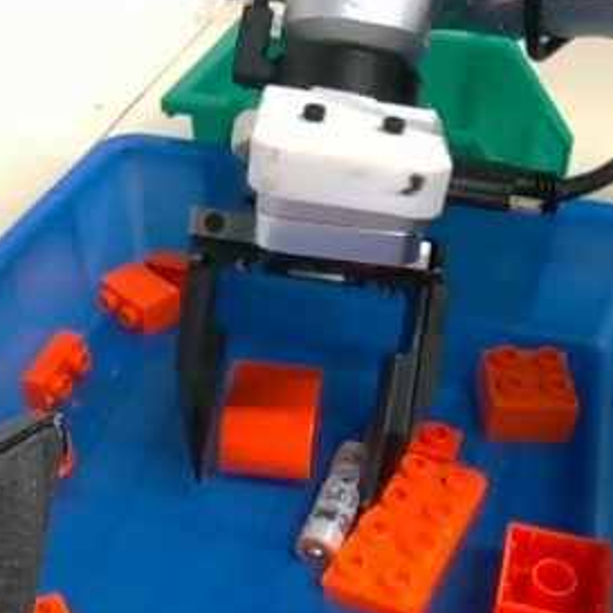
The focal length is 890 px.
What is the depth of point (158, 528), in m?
0.284
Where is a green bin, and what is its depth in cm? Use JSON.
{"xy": [490, 99], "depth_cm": 43.6}
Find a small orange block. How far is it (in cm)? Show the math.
Position in the image: (524, 387)
Edge pixels: (478, 393), (575, 396)
Span in the image = sqrt((575 - 478)^2 + (396 - 393)^2) = 97 px
Actual span: about 3.2 cm
Distance = focal length * actual span / span in the image = 890 * 3.2 / 97 = 29.4 cm
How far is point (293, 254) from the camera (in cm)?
26.0
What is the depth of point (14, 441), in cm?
8.9
